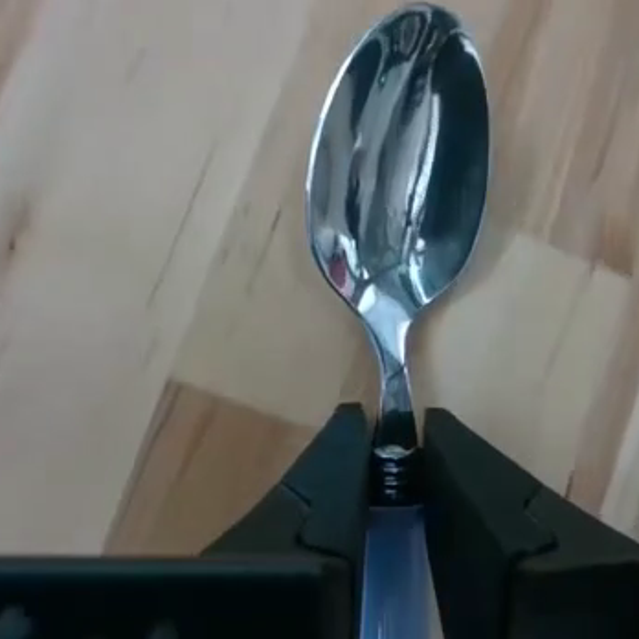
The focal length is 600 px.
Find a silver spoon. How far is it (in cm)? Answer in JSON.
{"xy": [403, 136], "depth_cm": 8.6}
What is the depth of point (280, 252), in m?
0.08
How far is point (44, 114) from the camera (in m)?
0.08
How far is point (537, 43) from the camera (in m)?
0.09
